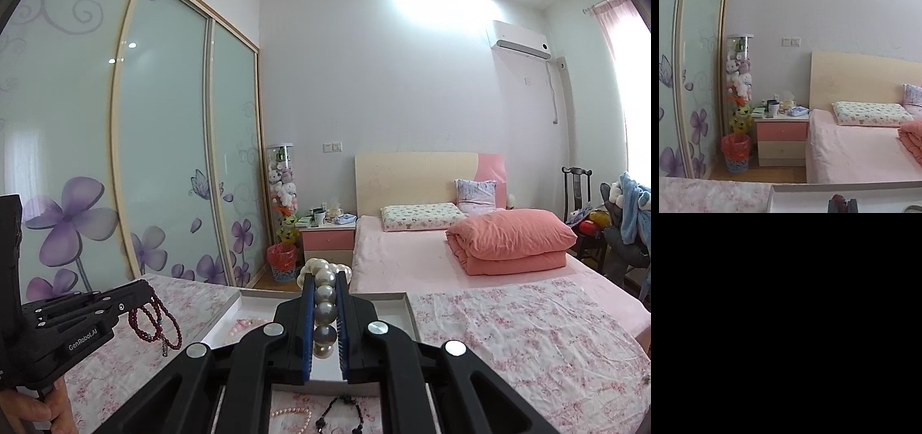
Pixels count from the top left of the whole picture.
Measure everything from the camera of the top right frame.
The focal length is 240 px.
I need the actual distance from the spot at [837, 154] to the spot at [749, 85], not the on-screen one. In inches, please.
45.8 in
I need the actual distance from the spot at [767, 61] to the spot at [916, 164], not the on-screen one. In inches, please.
64.7 in
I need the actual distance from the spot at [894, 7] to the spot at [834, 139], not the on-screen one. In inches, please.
61.2 in
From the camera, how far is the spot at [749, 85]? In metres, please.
2.188 m
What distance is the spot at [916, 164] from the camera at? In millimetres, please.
1190 mm
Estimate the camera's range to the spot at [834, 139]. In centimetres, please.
157.1 cm
